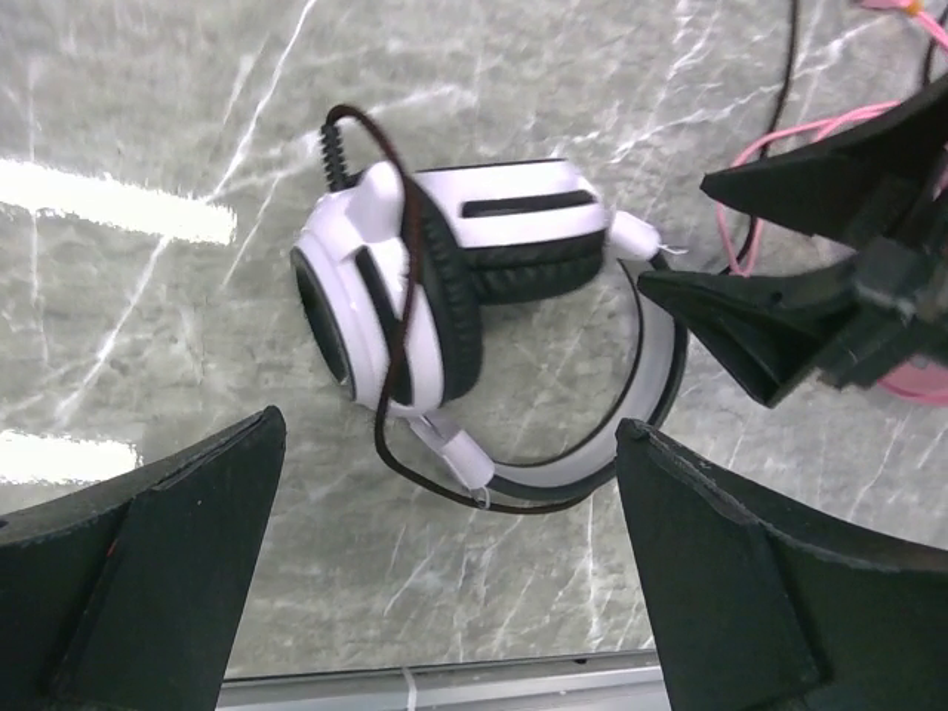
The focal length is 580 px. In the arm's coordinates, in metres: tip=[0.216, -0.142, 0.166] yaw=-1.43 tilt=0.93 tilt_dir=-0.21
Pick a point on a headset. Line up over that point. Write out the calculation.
Headset: at (514, 233)
Going straight down, the gripper lands at: (372, 400)
Error right in the image ≈ 0.049 m
Error up in the image ≈ 0.064 m
Image right, in the arm's axes = (cos(yaw), sin(yaw)) = (cos(-1.43), sin(-1.43)) = (0.140, -0.990)
Image up, in the arm's axes = (-sin(yaw), cos(yaw)) = (0.990, 0.140)
Move = error right · image right + error up · image up = 0.049 · (0.140, -0.990) + 0.064 · (0.990, 0.140) = (0.070, -0.040) m
Target = tip + move = (0.216, -0.142) + (0.070, -0.040) = (0.286, -0.182) m
Distance to move = √(0.070² + (-0.040)²) = 0.081 m
Lined up to begin with (within 0.02 m)? 0.081 ≥ 0.02, so no
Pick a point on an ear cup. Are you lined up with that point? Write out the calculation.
Ear cup: at (544, 270)
Going straight down, the gripper lands at: (372, 400)
Error right in the image ≈ 0.064 m
Error up in the image ≈ 0.051 m
Image right, in the arm's axes = (cos(yaw), sin(yaw)) = (cos(-1.43), sin(-1.43)) = (0.140, -0.990)
Image up, in the arm's axes = (-sin(yaw), cos(yaw)) = (0.990, 0.140)
Move = error right · image right + error up · image up = 0.064 · (0.140, -0.990) + 0.051 · (0.990, 0.140) = (0.059, -0.056) m
Target = tip + move = (0.216, -0.142) + (0.059, -0.056) = (0.275, -0.198) m
Distance to move = √(0.059² + (-0.056)²) = 0.081 m
Lined up (within 0.02 m)? 0.081 ≥ 0.02, so no
